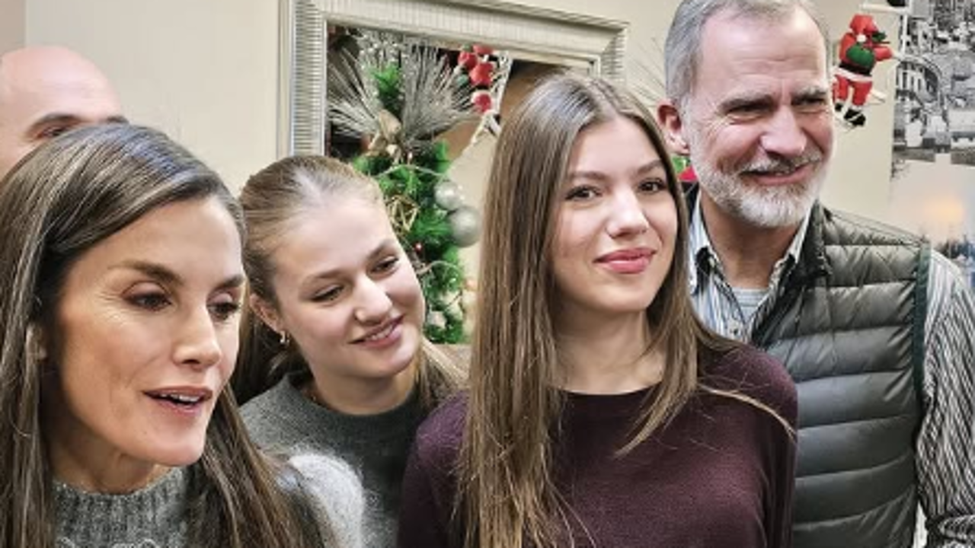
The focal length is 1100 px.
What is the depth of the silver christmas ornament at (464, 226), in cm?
224.4
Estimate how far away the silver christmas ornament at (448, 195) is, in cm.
224.4
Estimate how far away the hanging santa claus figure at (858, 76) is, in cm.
259.6
